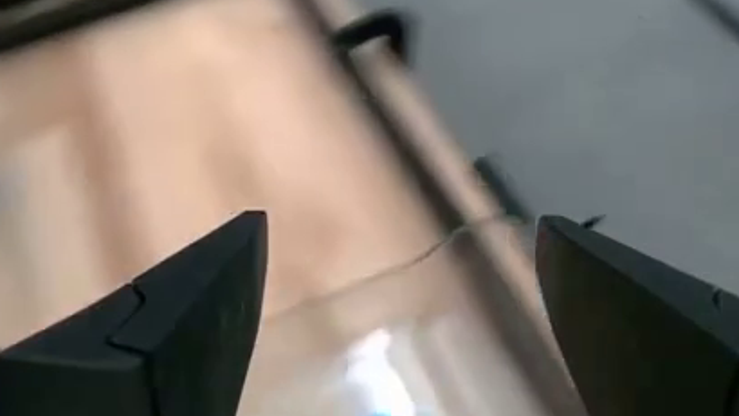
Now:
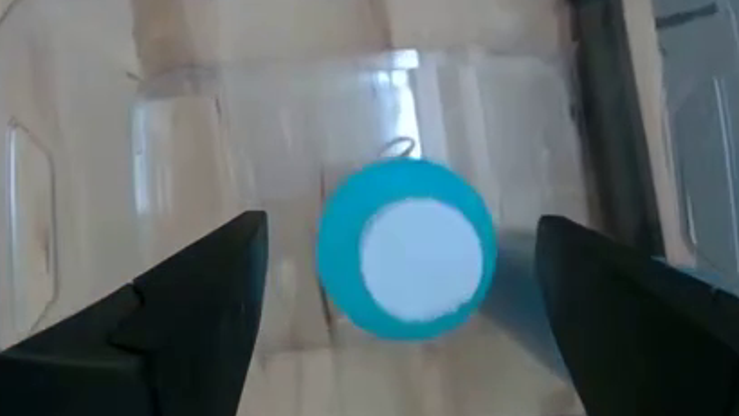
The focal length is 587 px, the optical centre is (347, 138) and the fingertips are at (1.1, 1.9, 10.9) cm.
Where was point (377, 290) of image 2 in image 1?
out of view
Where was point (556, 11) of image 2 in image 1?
[453, 273]
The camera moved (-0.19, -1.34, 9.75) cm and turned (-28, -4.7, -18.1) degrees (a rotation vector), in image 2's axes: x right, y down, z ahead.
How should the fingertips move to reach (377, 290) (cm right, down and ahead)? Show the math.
Match in image 1: out of view, so can't triangulate
Depth ≈ 13.7 cm
Right of the camera = (x - centre x) · depth / focal length = (377 - 347) · 13.7 / 587 = 0.7 cm
Down from the camera = (y - centre y) · depth / focal length = (290 - 138) · 13.7 / 587 = 3.5 cm
From the fingertips = (right, down, depth) - fingertips = (0.7, 3.5, 13.7) - (1.1, 1.9, 10.9) = (-0.4, 1.6, 2.8) cm
Between the fingers? no
